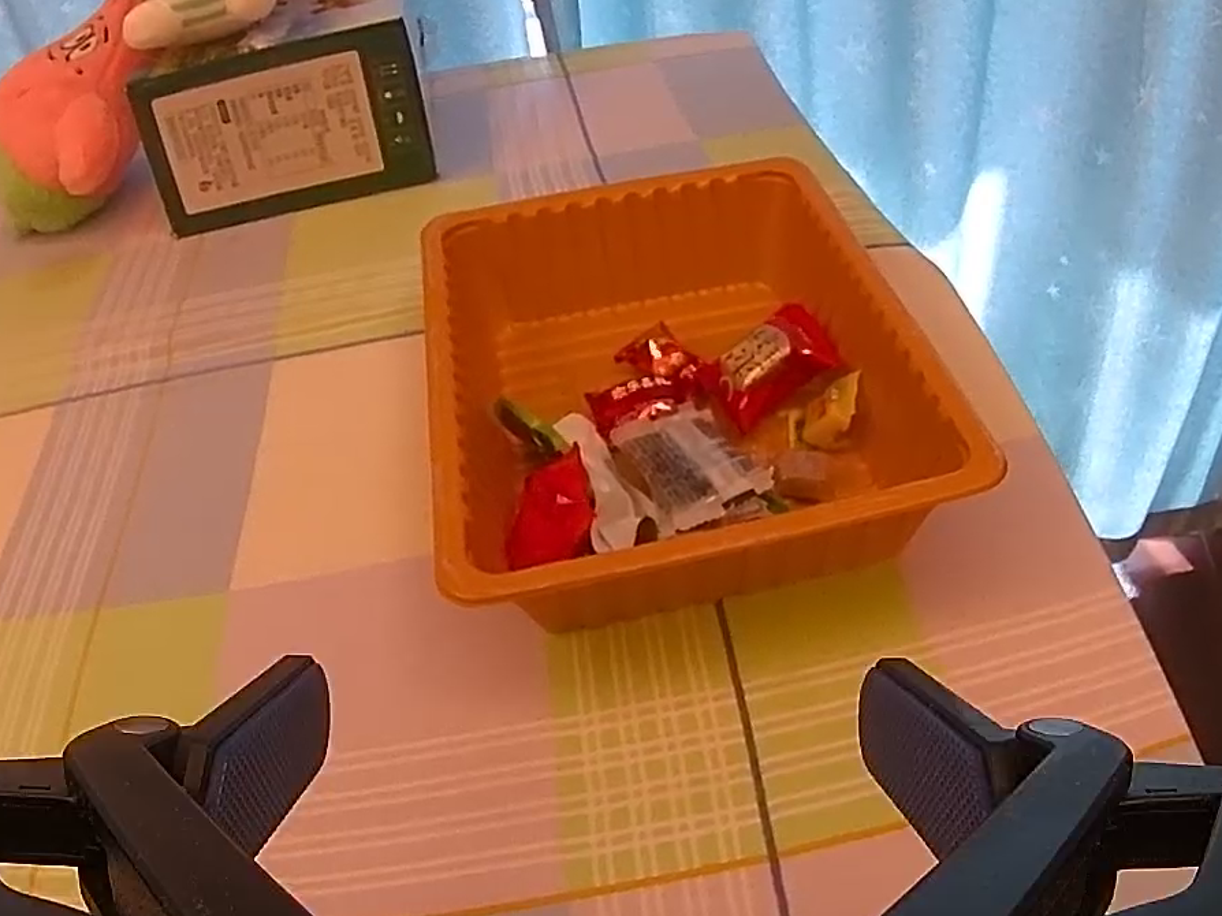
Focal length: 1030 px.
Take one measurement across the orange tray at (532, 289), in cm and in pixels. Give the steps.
Real span ≈ 21.4 cm
Edge pixels: (430, 436), (928, 342)
Apparent span = √((928 − 430)² + (436 − 342)²) = 507 px
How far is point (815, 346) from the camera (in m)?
0.48
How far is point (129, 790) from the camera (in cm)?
7.8
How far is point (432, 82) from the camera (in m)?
0.86
